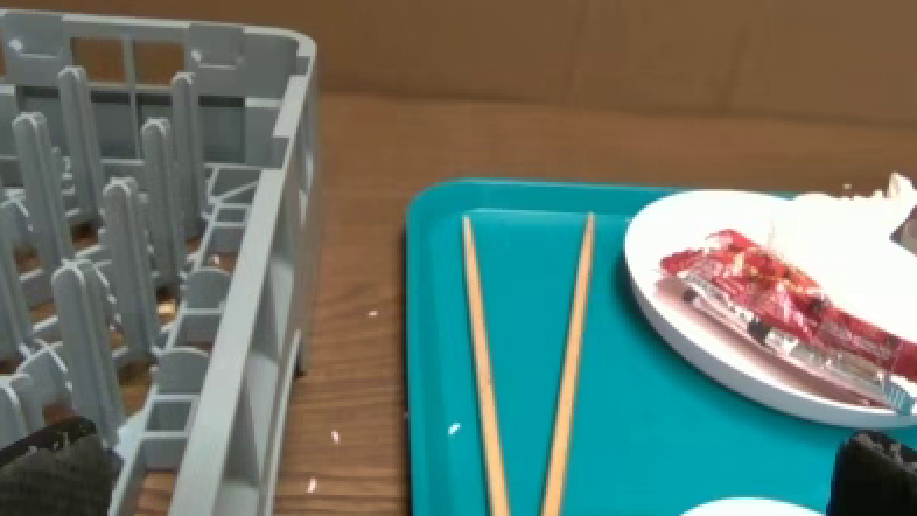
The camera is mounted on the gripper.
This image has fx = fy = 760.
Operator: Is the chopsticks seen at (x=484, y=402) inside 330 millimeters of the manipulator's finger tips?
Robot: yes
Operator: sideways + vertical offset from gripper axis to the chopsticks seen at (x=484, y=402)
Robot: right 4 millimeters, down 150 millimeters
